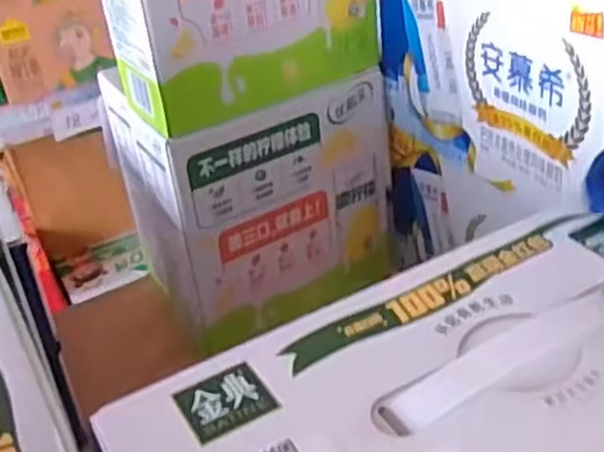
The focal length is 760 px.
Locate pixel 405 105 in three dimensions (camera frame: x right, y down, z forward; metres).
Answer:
(0.120, -0.140, 0.866)

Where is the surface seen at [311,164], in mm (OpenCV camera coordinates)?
(11, -72, 870)

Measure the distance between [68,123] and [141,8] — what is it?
1.213 m

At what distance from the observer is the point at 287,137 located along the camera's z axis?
832 mm

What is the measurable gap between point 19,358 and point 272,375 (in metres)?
0.099

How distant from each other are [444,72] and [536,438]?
593 mm

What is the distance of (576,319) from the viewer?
27.9cm

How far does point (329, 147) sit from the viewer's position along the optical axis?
0.875 m

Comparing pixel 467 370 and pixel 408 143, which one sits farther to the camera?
pixel 408 143

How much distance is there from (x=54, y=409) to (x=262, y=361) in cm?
7.4

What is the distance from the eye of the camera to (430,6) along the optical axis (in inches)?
29.73

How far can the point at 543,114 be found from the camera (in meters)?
0.661

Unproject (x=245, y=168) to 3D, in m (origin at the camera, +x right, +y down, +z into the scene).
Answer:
(-0.061, -0.063, 0.818)

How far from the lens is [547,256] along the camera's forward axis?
31.6cm

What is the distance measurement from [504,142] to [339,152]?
21.7cm

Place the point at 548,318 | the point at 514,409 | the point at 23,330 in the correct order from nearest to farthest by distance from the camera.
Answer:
the point at 514,409
the point at 548,318
the point at 23,330

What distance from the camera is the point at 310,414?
0.255 metres

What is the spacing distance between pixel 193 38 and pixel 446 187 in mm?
327

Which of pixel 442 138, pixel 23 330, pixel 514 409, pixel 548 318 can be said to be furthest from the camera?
pixel 442 138

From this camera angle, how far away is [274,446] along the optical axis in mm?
245

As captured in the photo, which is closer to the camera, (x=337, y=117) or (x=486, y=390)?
(x=486, y=390)

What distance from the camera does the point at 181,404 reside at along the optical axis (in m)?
0.266

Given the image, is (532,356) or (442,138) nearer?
(532,356)
